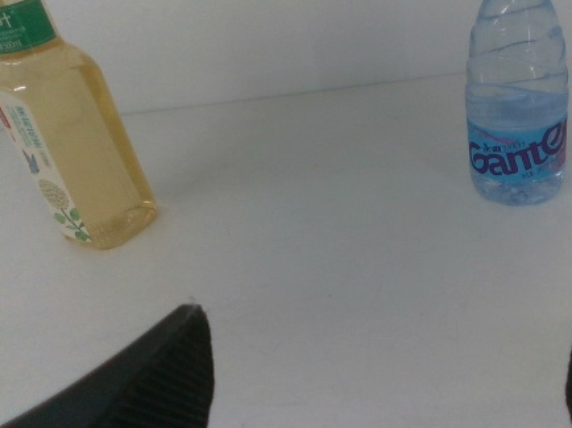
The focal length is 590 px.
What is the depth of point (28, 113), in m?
0.373
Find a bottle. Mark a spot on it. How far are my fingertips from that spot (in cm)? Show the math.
Where the fingertips would meet: pixel (386, 354), depth ≈ 11.9 cm
Bottle: pixel (46, 90), depth ≈ 37.3 cm
Ahead = object depth - fingertip depth = 37.3 - 11.9 = 25.4 cm
Right of the fingertips ≈ -19.6 cm
Down from the fingertips ≈ -9.7 cm
Distance = sqrt(ahead^2 + right^2 + down^2) = sqrt(25.4^2 + (-19.6)^2 + (-9.7)^2) = 33.5 cm
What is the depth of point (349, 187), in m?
0.462
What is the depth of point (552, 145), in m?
0.383
